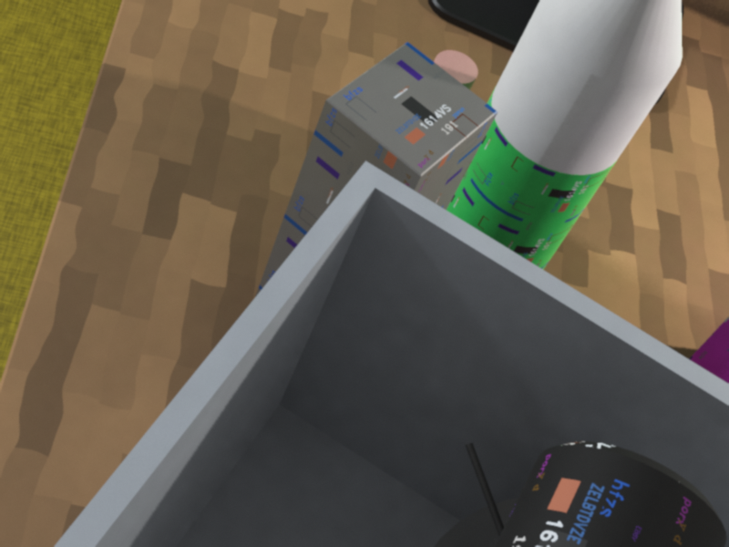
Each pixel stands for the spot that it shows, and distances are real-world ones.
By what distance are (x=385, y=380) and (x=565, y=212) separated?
169 millimetres

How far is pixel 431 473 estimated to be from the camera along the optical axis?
0.723 meters

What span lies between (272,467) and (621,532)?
295 mm

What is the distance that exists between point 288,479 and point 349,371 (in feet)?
0.272

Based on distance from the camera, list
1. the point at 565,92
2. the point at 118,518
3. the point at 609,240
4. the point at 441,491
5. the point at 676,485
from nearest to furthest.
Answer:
1. the point at 118,518
2. the point at 676,485
3. the point at 565,92
4. the point at 441,491
5. the point at 609,240

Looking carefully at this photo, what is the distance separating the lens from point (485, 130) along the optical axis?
0.665 meters

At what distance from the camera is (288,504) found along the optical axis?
71.5 centimetres

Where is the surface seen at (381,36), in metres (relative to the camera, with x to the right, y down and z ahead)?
(0.014, -0.193, 0.983)

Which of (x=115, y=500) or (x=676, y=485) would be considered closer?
(x=115, y=500)

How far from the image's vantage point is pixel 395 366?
0.670 m

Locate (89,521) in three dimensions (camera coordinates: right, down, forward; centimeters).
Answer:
(-10.3, 9.2, 44.9)

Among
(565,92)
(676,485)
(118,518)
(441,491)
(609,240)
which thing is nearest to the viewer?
(118,518)

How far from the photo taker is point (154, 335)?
76.1 centimetres

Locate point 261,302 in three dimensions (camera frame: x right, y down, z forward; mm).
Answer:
(-45, 13, 527)

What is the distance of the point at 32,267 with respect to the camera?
1.530 meters

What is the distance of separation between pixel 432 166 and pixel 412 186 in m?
0.015

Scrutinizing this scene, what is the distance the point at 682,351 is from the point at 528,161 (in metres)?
0.237

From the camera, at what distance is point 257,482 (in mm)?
718

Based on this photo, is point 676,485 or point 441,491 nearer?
point 676,485

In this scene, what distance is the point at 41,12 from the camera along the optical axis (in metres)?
1.790

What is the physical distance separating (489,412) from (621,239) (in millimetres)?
314

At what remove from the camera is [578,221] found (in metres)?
0.923

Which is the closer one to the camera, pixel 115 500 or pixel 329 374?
pixel 115 500
